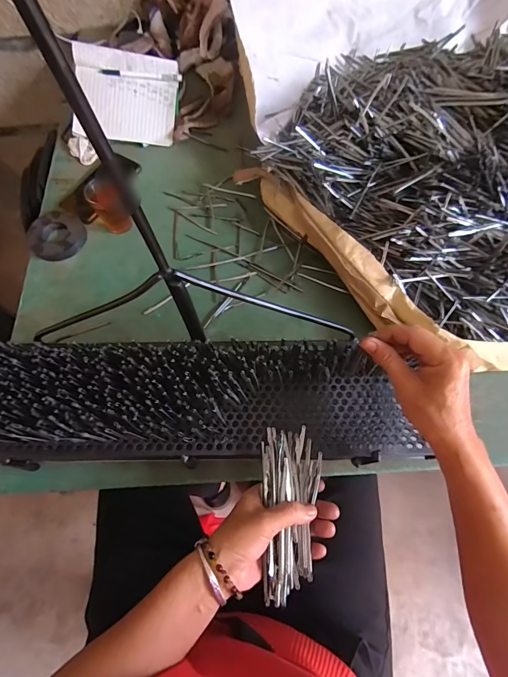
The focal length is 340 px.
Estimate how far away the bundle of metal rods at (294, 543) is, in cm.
35.7
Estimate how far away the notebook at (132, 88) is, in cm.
68.7
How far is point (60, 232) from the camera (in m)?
0.597
